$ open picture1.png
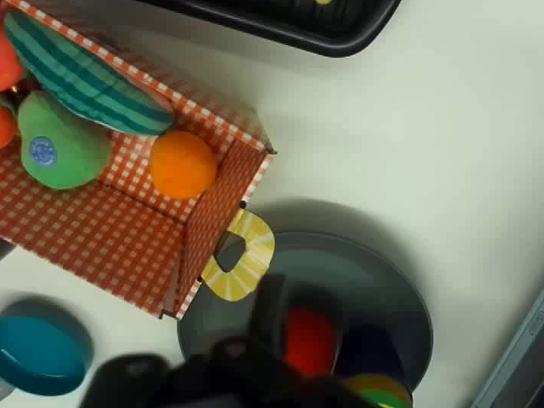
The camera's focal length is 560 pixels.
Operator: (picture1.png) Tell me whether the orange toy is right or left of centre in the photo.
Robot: Left.
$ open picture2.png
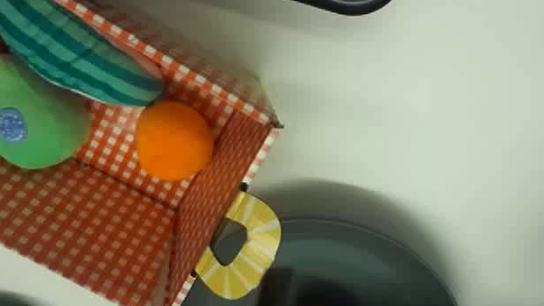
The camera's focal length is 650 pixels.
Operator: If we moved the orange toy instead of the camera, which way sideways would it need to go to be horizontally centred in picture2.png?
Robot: Right.
